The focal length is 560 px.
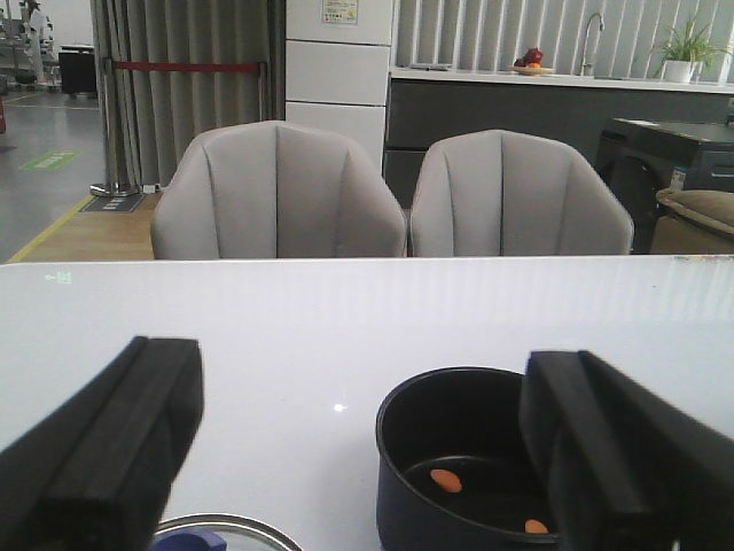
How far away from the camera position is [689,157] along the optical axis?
6.285 ft

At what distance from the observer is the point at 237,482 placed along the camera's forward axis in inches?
17.72

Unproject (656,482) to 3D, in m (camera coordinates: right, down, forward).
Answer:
(0.039, 0.031, 0.077)

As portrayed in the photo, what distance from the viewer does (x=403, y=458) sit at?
17.94 inches

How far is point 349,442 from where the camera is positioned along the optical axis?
50.0 centimetres

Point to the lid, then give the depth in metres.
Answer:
[247,530], 0.402 metres

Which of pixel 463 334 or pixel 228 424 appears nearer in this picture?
pixel 228 424

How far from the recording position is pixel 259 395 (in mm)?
560

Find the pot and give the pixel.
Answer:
(397, 460)

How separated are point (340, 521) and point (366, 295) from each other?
0.402m

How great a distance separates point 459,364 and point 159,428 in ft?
1.900

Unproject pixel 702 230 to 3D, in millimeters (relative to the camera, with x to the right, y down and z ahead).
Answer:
(1026, -61, 1741)

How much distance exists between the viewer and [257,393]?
1.852ft

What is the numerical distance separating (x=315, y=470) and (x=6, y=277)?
565 mm

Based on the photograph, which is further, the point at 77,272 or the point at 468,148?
the point at 468,148

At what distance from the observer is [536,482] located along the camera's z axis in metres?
0.455

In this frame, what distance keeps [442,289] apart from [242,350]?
322 millimetres

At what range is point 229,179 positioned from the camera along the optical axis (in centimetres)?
112.6

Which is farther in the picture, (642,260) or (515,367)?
(642,260)
